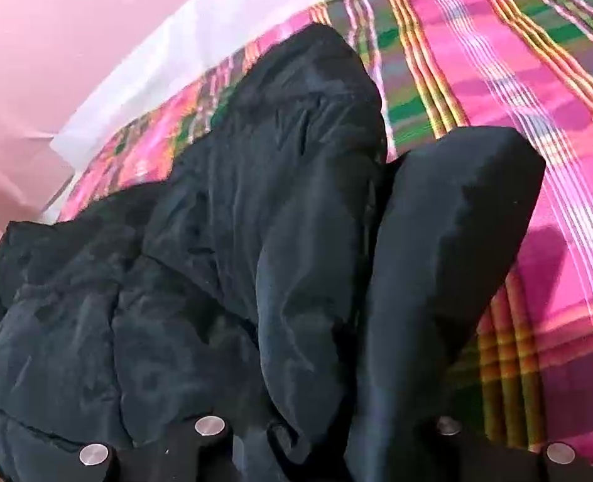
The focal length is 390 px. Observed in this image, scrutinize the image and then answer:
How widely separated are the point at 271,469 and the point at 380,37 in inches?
19.70

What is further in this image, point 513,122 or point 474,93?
point 474,93

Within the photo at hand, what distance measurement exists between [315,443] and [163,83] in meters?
0.872

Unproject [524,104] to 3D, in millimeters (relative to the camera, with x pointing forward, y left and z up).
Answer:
(250, -175, 108)

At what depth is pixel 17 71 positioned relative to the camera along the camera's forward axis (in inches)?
30.27

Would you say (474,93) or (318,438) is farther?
(474,93)

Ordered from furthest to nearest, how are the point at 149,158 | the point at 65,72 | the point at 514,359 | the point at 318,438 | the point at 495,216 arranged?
the point at 65,72 → the point at 149,158 → the point at 514,359 → the point at 495,216 → the point at 318,438

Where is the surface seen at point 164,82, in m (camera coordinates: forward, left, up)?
(0.792, 0.303, 0.359)

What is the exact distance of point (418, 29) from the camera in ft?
1.360

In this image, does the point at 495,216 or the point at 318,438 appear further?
the point at 495,216

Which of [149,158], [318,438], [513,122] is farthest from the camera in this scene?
[149,158]

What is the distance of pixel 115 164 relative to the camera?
2.432 feet

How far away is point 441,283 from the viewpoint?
99mm

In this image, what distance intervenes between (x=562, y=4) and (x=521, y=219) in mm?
380

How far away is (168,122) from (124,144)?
18.2cm

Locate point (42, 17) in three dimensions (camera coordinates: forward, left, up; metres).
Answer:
(0.650, 0.605, 0.525)

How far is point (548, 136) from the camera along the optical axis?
0.222 meters

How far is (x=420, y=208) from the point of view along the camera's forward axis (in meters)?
0.109

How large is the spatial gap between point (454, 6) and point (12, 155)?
1314mm

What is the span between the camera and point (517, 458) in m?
0.065

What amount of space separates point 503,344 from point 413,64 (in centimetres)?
31.7

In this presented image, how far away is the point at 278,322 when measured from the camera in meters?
0.105

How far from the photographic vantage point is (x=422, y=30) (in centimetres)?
40.8
